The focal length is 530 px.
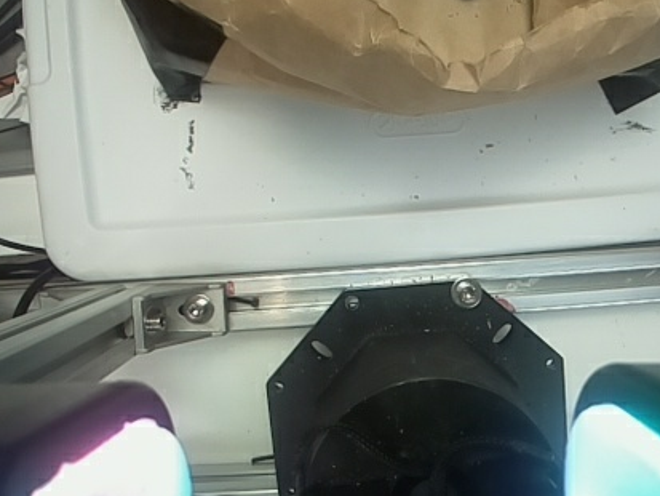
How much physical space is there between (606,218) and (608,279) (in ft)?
0.10

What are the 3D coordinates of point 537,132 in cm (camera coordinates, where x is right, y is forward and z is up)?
(10.2, 25.2, 5.7)

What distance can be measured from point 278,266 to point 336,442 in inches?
3.96

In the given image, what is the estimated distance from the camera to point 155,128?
10.60 inches

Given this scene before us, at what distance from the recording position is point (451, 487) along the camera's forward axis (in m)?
0.19

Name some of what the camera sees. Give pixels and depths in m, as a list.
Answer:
- white tray (400,181): 0.260 m
- bag (353,37): 0.138 m

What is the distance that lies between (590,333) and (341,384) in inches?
5.20

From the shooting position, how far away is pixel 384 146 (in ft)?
0.85

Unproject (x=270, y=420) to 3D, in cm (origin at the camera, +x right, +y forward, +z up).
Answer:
(-3.1, 27.4, -8.8)

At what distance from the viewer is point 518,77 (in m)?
0.14

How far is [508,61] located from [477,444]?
127 mm

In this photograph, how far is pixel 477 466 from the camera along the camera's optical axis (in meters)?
0.19

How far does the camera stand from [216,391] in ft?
0.96

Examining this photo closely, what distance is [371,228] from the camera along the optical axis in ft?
0.86

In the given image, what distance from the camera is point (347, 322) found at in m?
0.26
